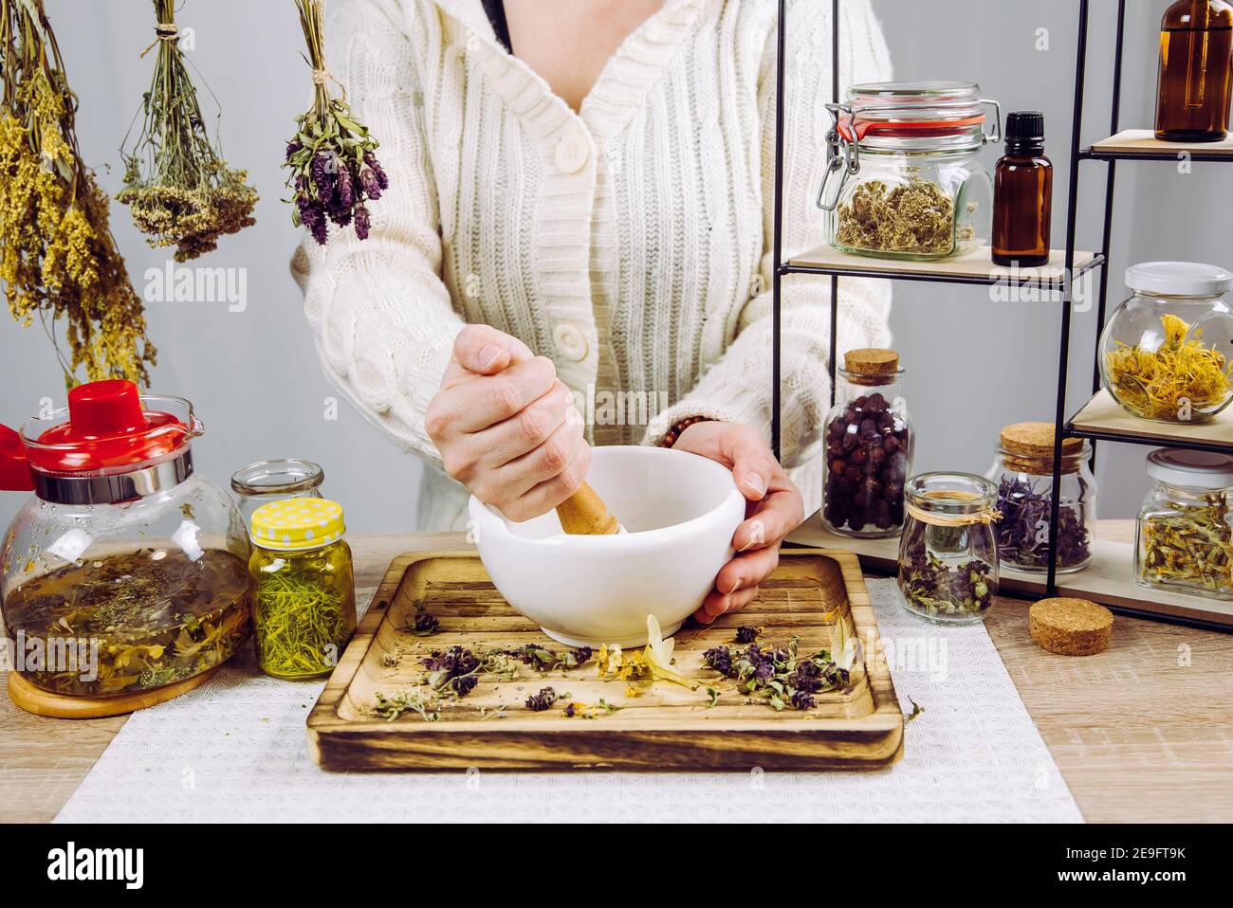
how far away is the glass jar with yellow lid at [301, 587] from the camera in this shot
approximately 91.9 centimetres
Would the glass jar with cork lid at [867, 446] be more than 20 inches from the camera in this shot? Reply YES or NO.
YES
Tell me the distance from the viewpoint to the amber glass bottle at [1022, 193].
approximately 94.2 centimetres
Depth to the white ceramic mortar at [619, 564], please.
approximately 88.1 centimetres
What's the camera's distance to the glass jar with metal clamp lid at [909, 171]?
approximately 97.3 centimetres
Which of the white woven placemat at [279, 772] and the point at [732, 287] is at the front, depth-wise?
the white woven placemat at [279, 772]
